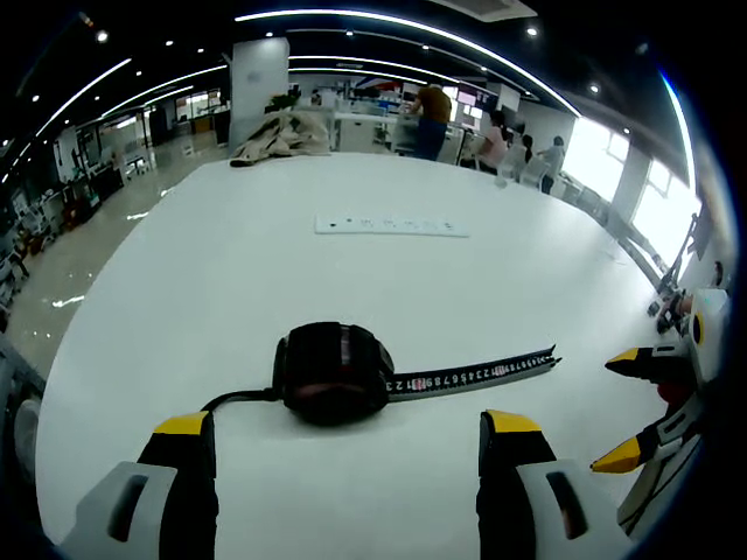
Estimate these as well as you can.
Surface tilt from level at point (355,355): 24°
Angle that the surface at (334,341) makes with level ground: 4°
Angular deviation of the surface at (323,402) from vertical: 4°
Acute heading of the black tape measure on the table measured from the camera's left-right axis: 7°
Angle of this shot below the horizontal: 41°
